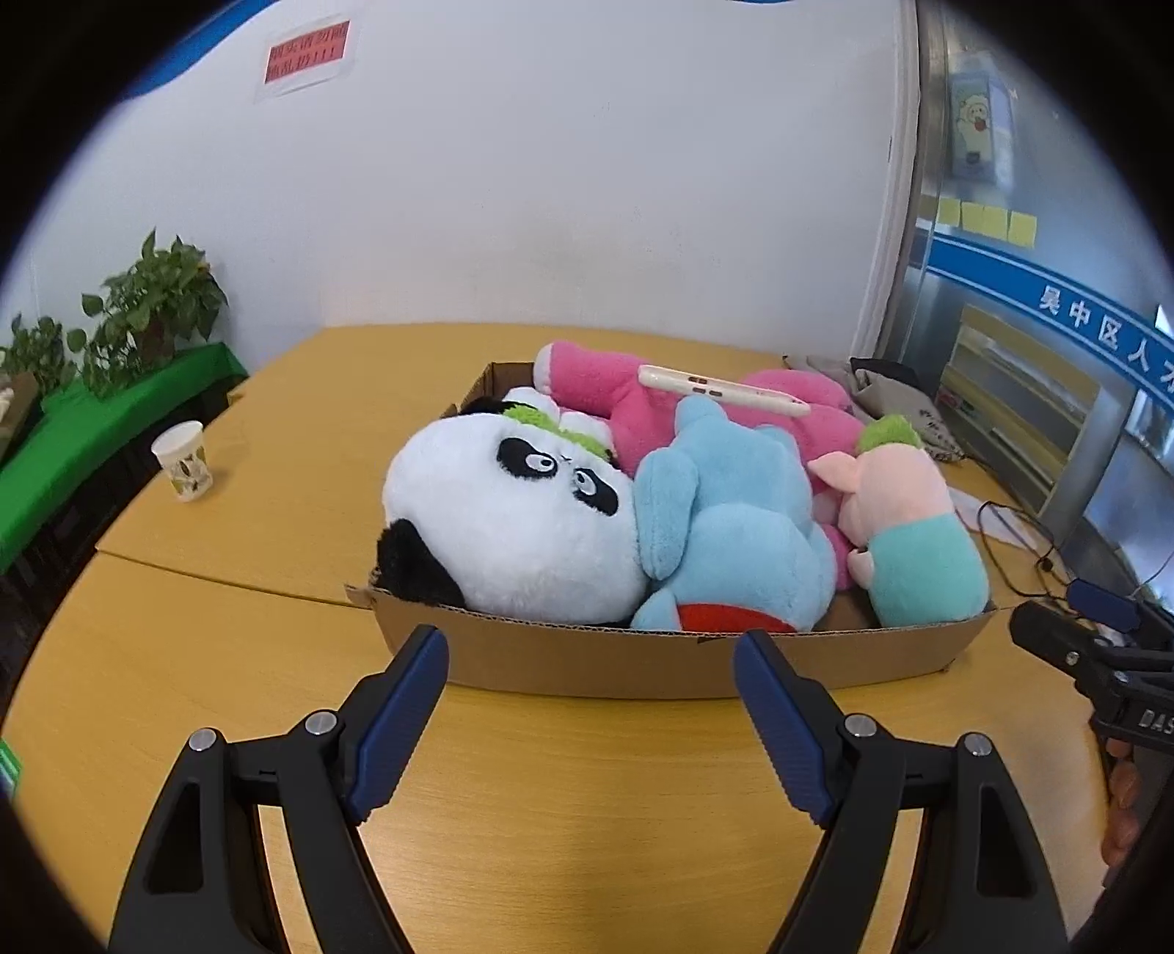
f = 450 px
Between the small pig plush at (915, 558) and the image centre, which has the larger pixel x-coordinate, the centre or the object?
The object.

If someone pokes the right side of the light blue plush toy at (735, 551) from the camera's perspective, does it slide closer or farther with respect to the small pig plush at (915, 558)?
Farther.

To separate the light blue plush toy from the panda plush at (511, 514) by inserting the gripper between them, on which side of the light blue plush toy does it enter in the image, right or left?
Left.

